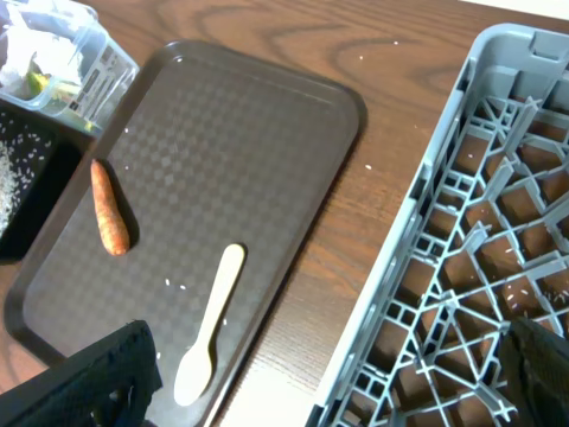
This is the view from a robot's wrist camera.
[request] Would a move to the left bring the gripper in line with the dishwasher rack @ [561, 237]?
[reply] No
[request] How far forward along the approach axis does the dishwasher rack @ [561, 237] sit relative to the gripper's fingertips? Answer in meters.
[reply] 0.218 m
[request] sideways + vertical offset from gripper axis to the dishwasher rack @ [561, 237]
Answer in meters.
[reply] Right: 0.204 m, then down: 0.085 m
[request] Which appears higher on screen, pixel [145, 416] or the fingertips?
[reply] The fingertips
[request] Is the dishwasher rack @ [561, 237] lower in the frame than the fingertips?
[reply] No
